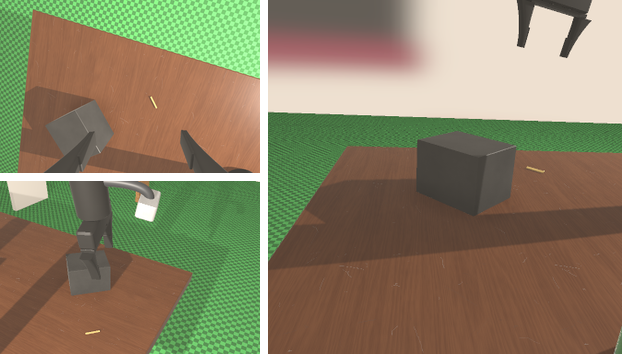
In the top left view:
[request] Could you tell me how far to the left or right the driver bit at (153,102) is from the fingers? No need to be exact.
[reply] right: 3 cm
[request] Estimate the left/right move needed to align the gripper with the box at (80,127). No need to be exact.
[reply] left: 13 cm
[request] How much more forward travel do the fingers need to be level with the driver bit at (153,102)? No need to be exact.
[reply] 19 cm
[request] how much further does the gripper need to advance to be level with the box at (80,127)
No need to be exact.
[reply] 13 cm
